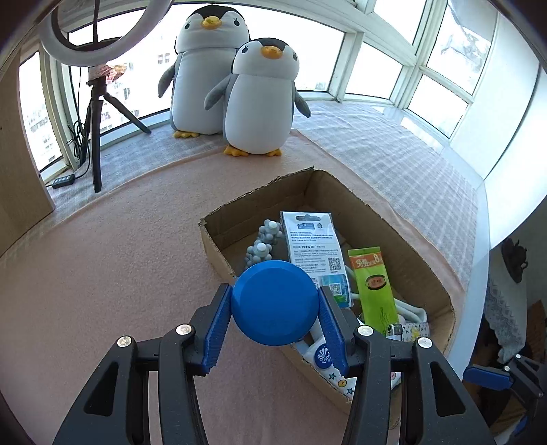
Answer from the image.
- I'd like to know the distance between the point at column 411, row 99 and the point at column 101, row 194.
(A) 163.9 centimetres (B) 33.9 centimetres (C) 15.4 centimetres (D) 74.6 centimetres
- A
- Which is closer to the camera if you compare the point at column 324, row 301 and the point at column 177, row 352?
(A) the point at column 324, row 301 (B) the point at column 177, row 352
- B
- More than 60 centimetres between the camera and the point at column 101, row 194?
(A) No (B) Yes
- A
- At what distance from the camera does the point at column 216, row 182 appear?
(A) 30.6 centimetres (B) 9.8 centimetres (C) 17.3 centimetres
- A
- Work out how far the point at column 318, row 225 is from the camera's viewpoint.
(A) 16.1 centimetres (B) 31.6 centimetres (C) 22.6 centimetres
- C
